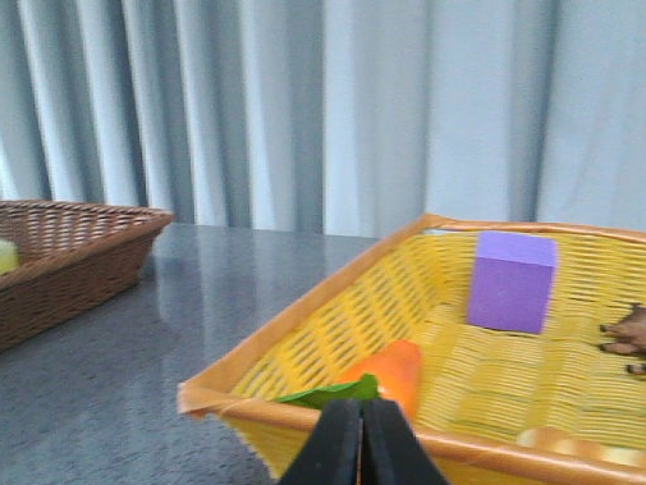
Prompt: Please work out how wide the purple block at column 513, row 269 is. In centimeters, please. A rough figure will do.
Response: Approx. 6 centimeters

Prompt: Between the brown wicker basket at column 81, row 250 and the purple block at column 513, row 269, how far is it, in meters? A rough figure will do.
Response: Approx. 0.34 meters

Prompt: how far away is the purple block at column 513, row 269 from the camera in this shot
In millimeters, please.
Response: Approx. 470 millimeters

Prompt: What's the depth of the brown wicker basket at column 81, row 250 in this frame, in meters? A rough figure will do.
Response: Approx. 0.51 meters

